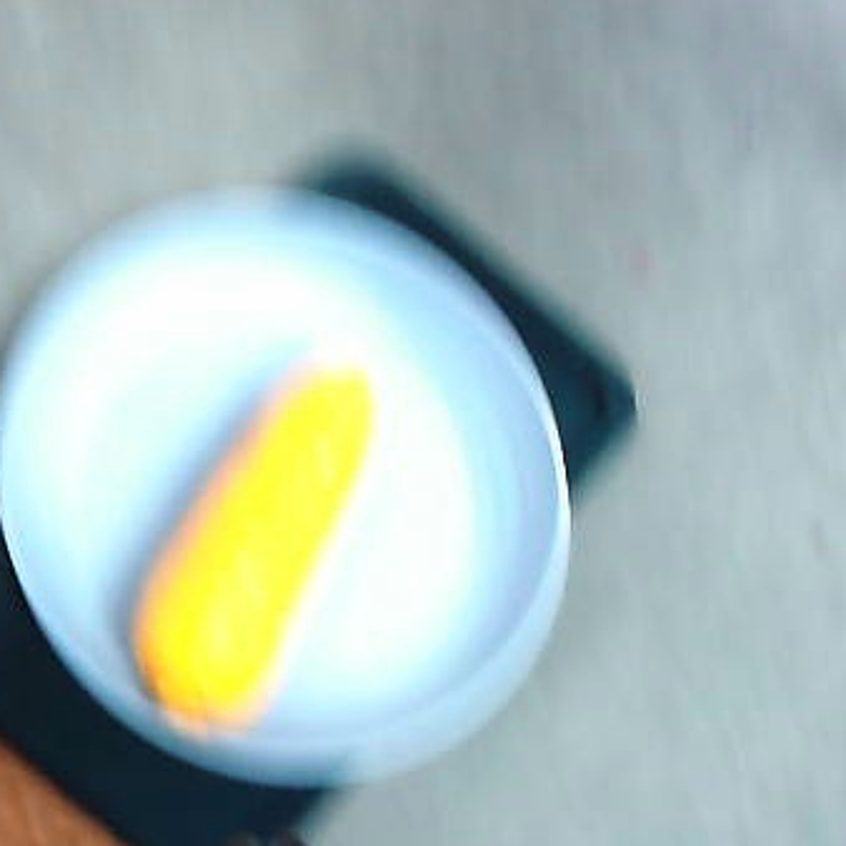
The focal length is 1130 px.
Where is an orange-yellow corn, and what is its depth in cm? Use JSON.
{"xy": [234, 571], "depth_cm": 37.1}
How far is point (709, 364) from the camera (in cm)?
47.5
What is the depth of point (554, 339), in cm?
46.1
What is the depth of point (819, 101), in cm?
52.4
